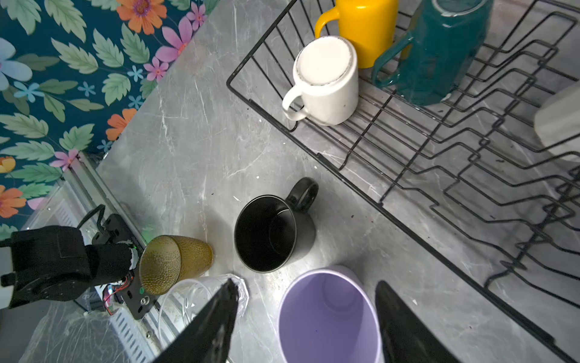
Input: Hey, which is nearer the camera, pixel column 280, row 291 or pixel column 238, row 183?
Output: pixel column 280, row 291
Input: Taking depth into account, what's the distance between pixel column 238, row 183 and pixel column 362, row 41?
Output: 28.6 cm
Input: Which is at a greater distance from the camera, pixel column 71, row 287 or pixel column 443, row 47?
Output: pixel column 71, row 287
Input: Please report the distance between the lens and pixel column 372, row 229.
Output: 29.3 cm
Input: Report the point-to-point distance between pixel column 280, row 291 and pixel column 450, row 240.
Output: 24.4 cm
